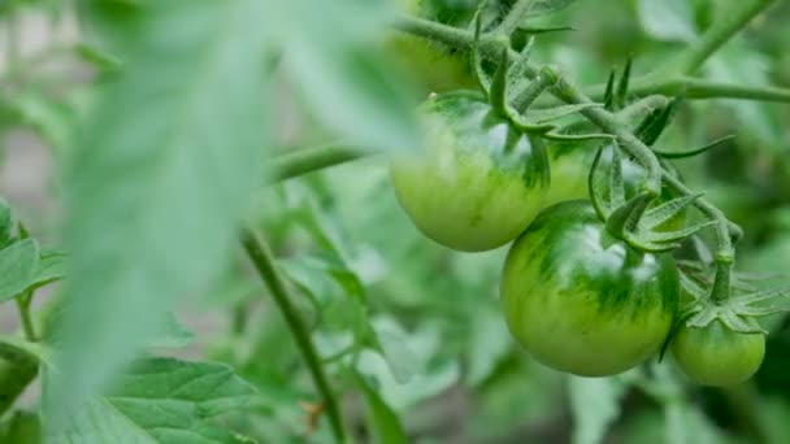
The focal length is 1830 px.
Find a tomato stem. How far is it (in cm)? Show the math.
Pixel: (590, 113)
Edges: (407, 16), (738, 230)
Span in the image = √((738 - 407)² + (230 - 16)²) = 394 px
Real span ≈ 10.9 cm
Depth = focal length × real span / span in the image = 1830 × 10.9 / 394 = 50.6 cm
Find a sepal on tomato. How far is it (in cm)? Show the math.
Pixel: (636, 208)
Edges: (590, 172), (678, 242)
Span in the image = √((678 - 590)² + (242 - 172)²) = 112 px
Real span ≈ 3.1 cm
Depth = focal length × real span / span in the image = 1830 × 3.1 / 112 = 50.7 cm
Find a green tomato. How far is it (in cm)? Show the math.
Pixel: (586, 294)
Edges: (512, 246), (662, 344)
Span in the image = √((662 - 512)² + (344 - 246)²) = 179 px
Real span ≈ 5.0 cm
Depth = focal length × real span / span in the image = 1830 × 5.0 / 179 = 51.1 cm
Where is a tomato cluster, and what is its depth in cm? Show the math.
Pixel: (558, 248)
Edges: (422, 116), (732, 383)
Span in the image = √((732 - 422)² + (383 - 116)²) = 409 px
Real span ≈ 11.3 cm
Depth = focal length × real span / span in the image = 1830 × 11.3 / 409 = 50.6 cm
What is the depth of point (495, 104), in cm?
50.3
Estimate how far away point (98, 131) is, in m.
0.351
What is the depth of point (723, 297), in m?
0.515
